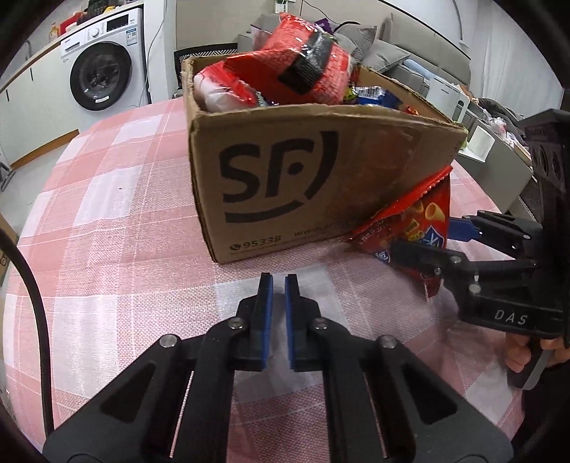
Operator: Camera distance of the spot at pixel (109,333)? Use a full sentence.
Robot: From the lens, the spot at pixel (109,333) is about 4.9 in away.
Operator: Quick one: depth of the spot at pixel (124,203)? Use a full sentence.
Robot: Along the camera's viewing axis, the spot at pixel (124,203) is 8.3 in out.
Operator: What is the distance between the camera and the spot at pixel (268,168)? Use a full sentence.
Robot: The distance from the camera to the spot at pixel (268,168) is 4.1 in.
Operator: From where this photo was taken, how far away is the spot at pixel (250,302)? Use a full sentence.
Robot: Measured from the camera, the spot at pixel (250,302) is 4.2 in away.
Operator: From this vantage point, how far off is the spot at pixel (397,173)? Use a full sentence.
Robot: The depth at the spot at pixel (397,173) is 5.5 in.
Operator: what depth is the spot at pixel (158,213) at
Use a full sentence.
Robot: The range from the camera to the spot at pixel (158,213) is 8.1 in.
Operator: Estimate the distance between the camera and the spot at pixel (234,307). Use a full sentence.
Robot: The spot at pixel (234,307) appears at a camera distance of 6.2 in.
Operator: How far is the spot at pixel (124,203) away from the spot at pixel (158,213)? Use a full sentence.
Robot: As the crow flies, the spot at pixel (124,203) to the spot at pixel (158,213) is 2.2 in.
